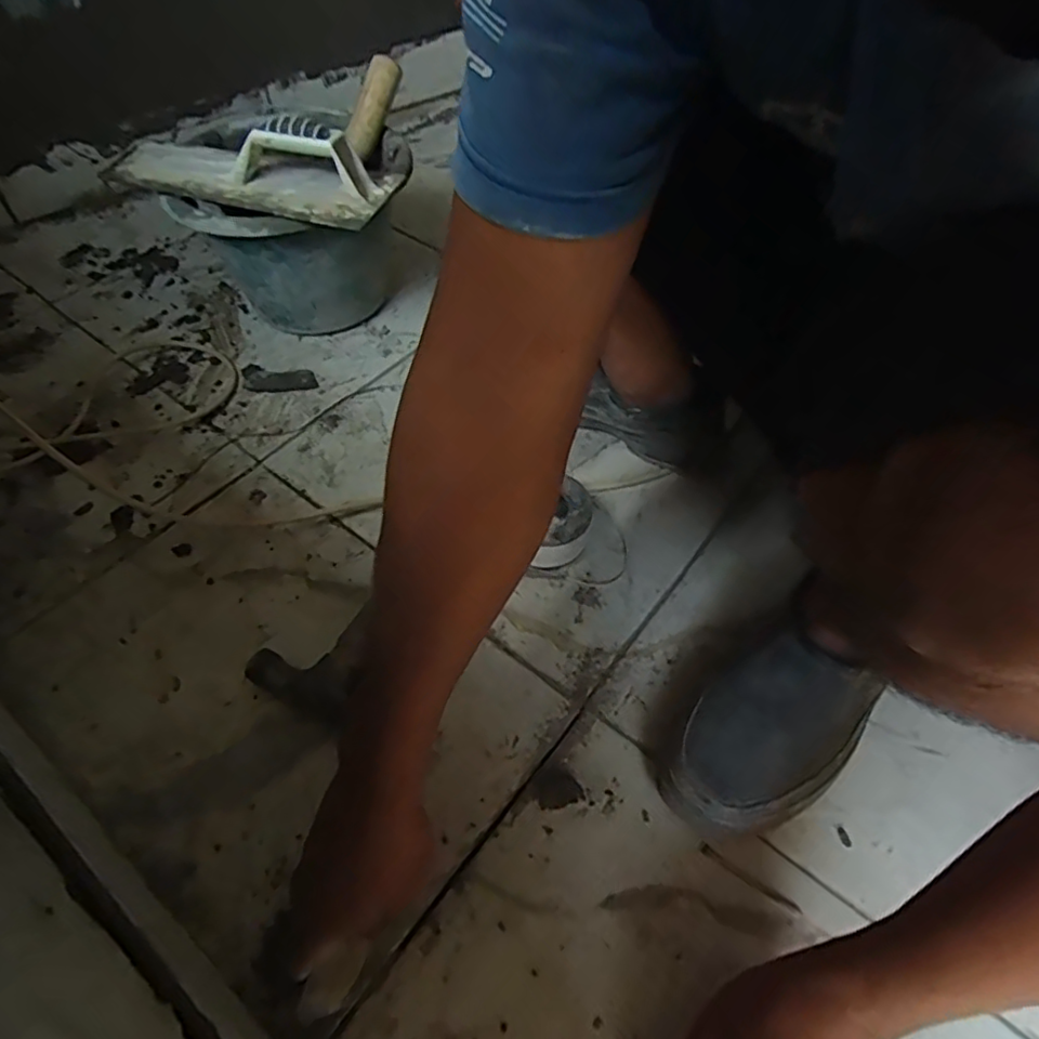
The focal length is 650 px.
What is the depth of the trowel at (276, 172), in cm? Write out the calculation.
Edge pixels: (130, 147), (405, 186)
Physical span ≈ 27.2 cm
Apparent span = √((405 − 130)² + (186 − 147)²) = 278 px
Depth = focal length × physical span ÷ apparent span = 650 × 27.2 ÷ 278 = 63.6 cm
